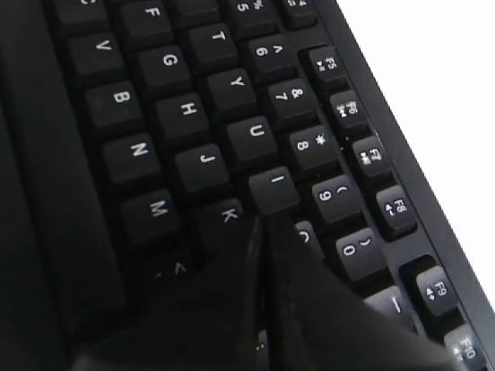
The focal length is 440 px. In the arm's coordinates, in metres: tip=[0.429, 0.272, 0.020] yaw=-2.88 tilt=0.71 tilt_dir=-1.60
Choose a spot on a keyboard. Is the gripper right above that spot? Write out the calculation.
Keyboard: at (168, 92)
Spot straight below the gripper: (251, 272)
Offset right in the picture ~ -0.028 m
Offset up in the picture ~ 0.056 m
Picture right, in the arm's axes = (cos(yaw), sin(yaw)) = (cos(-2.88), sin(-2.88)) = (-0.966, -0.259)
Picture up, in the arm's axes = (-sin(yaw), cos(yaw)) = (0.259, -0.966)
Move = offset right * picture right + offset up * picture up = -0.028 * (-0.966, -0.259) + 0.056 * (0.259, -0.966) = (0.042, -0.047) m
Target = tip + move = (0.429, 0.272) + (0.042, -0.047) = (0.471, 0.225) m
Length of the move = sqrt(0.042**2 + (-0.047)**2) = 0.063 m
Lined up (within 0.02 m)? 0.063 >= 0.02, so no
